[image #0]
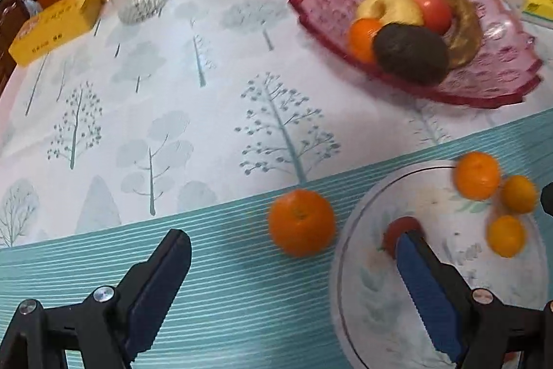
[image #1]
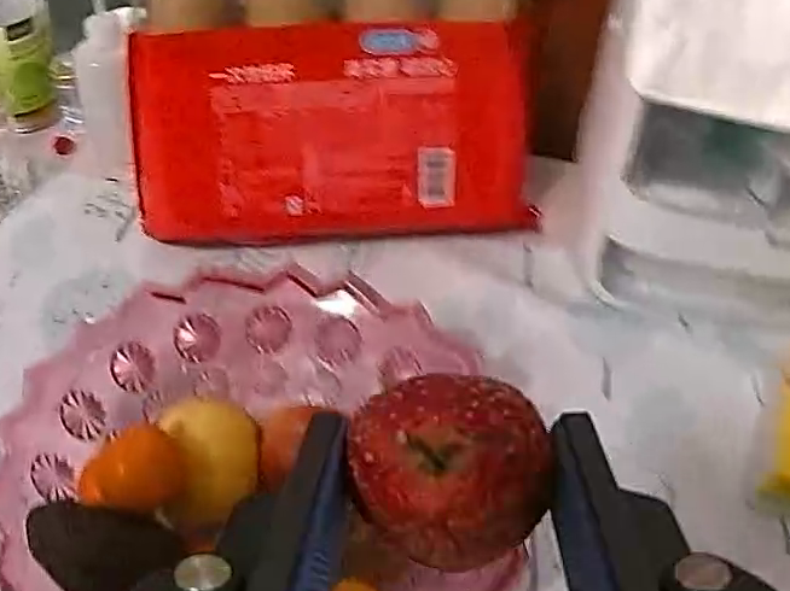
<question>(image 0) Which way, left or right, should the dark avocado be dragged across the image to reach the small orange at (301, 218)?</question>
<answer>Left.</answer>
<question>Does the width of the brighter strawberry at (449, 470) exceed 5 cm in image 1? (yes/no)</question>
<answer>No.</answer>
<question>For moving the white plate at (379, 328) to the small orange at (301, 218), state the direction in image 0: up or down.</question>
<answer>Up.</answer>
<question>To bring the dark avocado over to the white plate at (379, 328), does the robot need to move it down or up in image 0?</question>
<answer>Down.</answer>
